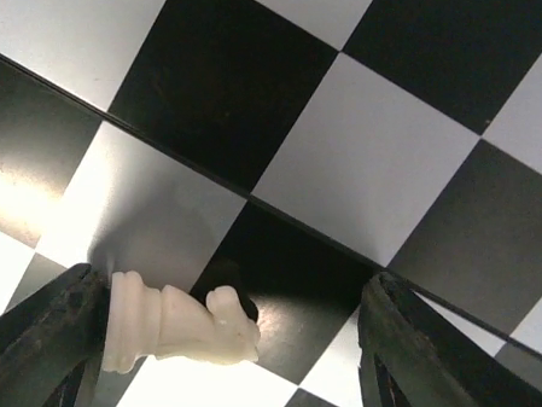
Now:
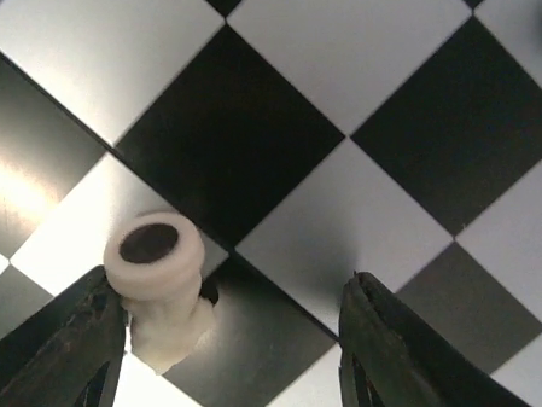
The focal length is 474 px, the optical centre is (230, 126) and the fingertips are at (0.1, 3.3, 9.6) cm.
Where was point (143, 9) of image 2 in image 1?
out of view
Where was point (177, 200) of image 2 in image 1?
[180, 155]
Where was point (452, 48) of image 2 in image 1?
out of view
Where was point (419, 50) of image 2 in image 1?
out of view
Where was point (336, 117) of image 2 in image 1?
[324, 34]
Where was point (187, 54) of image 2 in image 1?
[160, 2]
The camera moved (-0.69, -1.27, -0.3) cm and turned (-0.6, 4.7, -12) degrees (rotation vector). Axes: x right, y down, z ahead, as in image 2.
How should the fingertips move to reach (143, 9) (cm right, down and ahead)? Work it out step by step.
In image 1: out of view, so can't triangulate
Estimated depth ≈ 8.4 cm
Right of the camera = (x − centre x) × depth ÷ focal length = (143 − 230) × 8.4 ÷ 474 = -1.5 cm
Down from the camera = (y − centre y) × depth ÷ focal length = (9 − 126) × 8.4 ÷ 474 = -2.1 cm
From the fingertips = (right, down, depth) − fingertips = (-1.5, -2.1, 8.4) − (0.1, 3.3, 9.6) = (-1.6, -5.4, -1.2) cm
Between the fingers? no
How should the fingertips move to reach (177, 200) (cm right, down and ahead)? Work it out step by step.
In image 1: (180, 155)
Lens distortion: small
Without the rotation = (180, 155) rotated by (0.6, -4.7, 12) degrees = (136, 135)
Parallax in y = 135 − 200 = -65 px
Pixels from centre = 135 − 126 = 9 px
Depth = (focal length × move down − pixels from centre × move ahead) ÷ parallax = (474 × (-1.27) − 9 × (-0.3)) ÷ (-65) = (-601.98 − (-2.7)) ÷ (-65) = -599.28 ÷ (-65) = 9.2 cm
Right of the camera = (x − centre x) × depth ÷ focal length = (177 − 230) × 9.2 ÷ 474 = -1.0 cm
Down from the camera = (y − centre y) × depth ÷ focal length = (200 − 126) × 9.2 ÷ 474 = 1.4 cm
From the fingertips = (right, down, depth) − fingertips = (-1.0, 1.4, 9.2) − (0.1, 3.3, 9.6) = (-1.1, -1.9, -0.4) cm
Between the fingers? maybe
